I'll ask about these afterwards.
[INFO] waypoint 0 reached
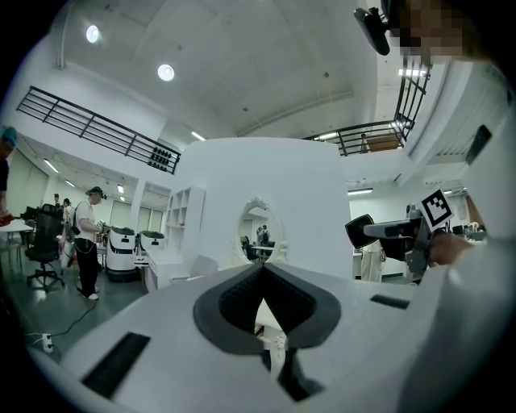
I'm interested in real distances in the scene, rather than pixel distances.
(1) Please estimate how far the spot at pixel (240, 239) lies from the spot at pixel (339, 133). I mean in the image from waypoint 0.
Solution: Best guess: 3.58 meters.
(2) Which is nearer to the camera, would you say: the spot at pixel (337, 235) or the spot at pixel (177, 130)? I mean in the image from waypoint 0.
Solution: That would be the spot at pixel (337, 235).
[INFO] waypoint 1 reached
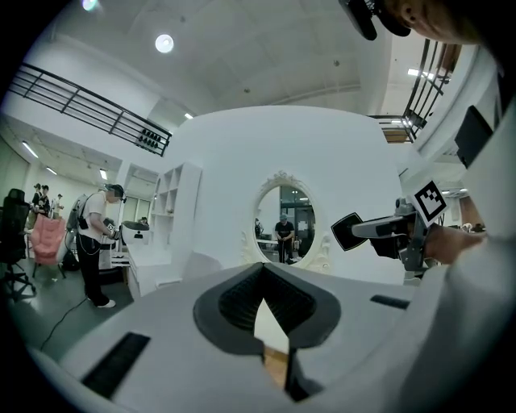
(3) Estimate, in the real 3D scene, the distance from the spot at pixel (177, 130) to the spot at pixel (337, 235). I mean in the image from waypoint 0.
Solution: I'd say 5.83 meters.
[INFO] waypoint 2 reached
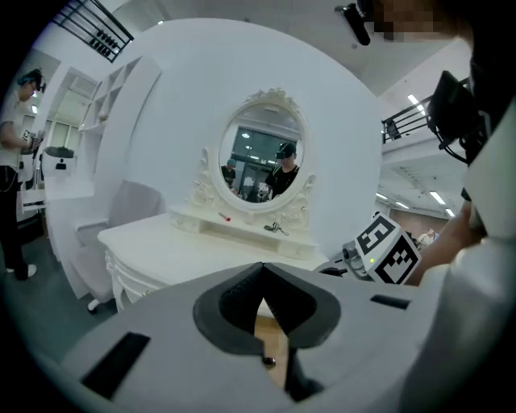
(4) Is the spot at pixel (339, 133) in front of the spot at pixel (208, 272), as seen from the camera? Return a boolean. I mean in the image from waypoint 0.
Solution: false
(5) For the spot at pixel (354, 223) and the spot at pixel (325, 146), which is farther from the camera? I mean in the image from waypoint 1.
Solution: The spot at pixel (325, 146) is farther.
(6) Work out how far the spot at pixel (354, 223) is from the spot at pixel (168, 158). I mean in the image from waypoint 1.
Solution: ~3.34 meters
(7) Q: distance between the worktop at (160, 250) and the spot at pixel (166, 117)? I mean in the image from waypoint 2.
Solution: ~0.85 meters
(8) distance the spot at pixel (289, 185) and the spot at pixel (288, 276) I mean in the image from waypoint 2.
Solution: Around 0.58 meters, point to point.
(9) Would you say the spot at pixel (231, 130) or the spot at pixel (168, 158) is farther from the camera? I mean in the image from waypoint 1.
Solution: Farther: the spot at pixel (168, 158)
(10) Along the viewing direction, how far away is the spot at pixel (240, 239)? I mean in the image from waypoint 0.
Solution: Close to 1.27 meters.
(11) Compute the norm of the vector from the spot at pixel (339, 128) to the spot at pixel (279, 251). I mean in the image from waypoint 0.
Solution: Roughly 6.12 meters.
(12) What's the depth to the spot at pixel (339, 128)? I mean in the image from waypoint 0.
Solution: Approximately 4.34 meters.
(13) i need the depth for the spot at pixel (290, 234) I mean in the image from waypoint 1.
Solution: I'd say 0.80 meters.
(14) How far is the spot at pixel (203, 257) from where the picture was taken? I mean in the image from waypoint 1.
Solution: Around 1.12 meters.
